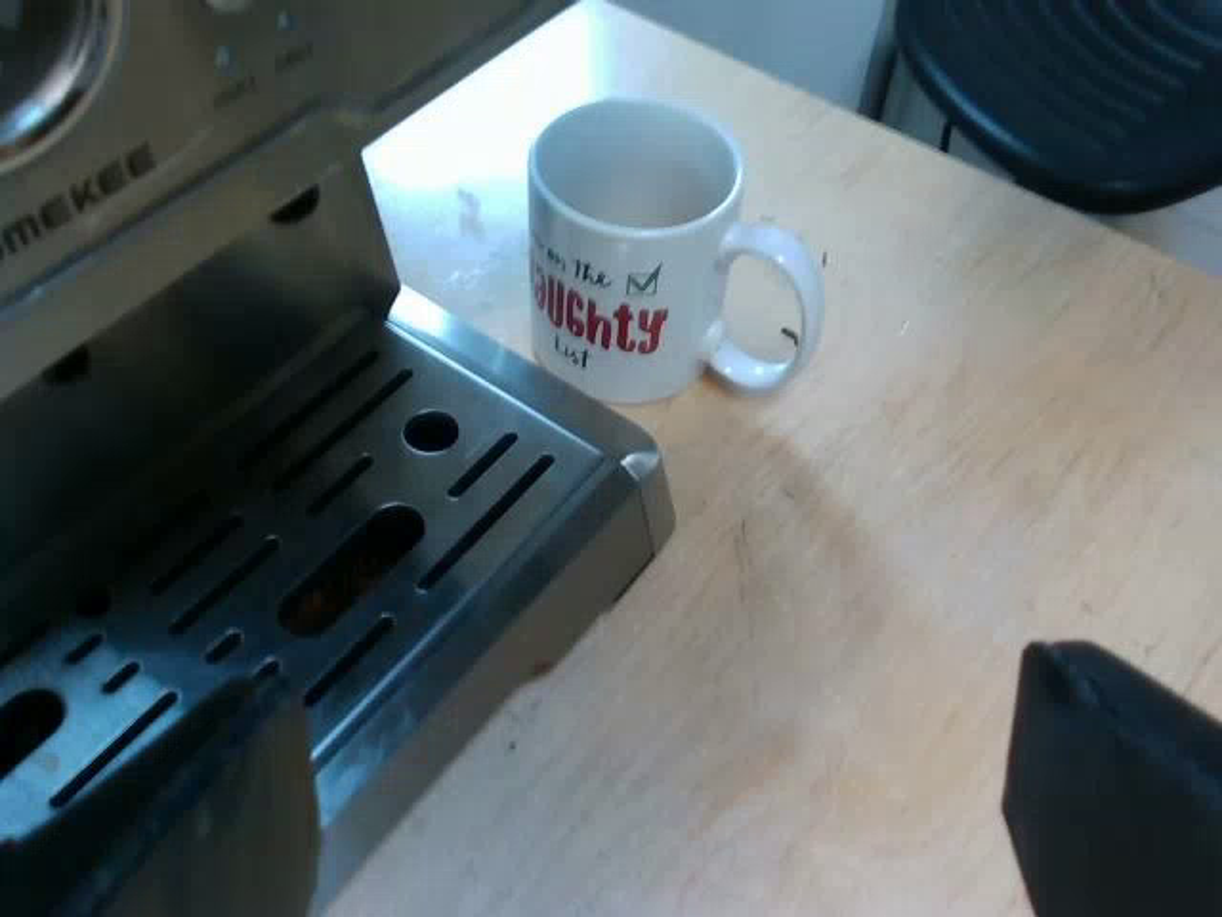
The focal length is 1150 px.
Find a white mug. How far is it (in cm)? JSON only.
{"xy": [640, 251], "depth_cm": 40.8}
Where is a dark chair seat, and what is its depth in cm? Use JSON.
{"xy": [1070, 86], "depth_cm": 93.7}
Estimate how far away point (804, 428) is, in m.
0.479
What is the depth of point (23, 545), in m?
0.342
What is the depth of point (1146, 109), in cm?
91.8
